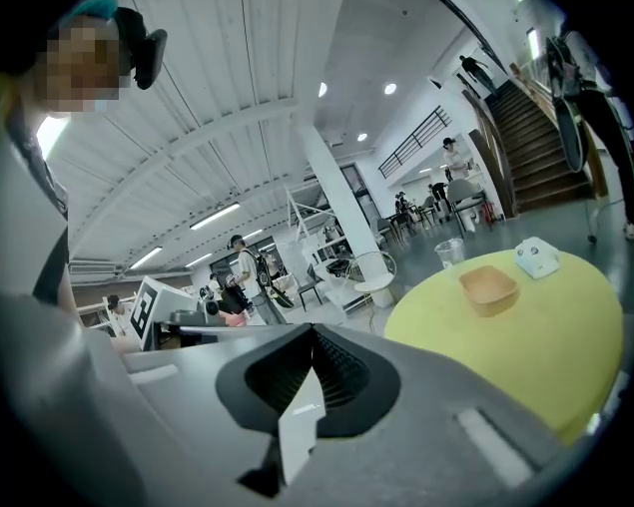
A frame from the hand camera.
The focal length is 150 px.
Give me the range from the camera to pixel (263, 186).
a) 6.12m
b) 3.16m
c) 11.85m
b
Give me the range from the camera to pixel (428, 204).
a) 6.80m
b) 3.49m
b
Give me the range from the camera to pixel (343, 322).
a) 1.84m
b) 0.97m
a
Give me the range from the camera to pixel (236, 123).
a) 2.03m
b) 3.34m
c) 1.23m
c
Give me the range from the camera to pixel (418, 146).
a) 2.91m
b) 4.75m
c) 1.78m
b
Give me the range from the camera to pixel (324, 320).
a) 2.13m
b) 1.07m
a
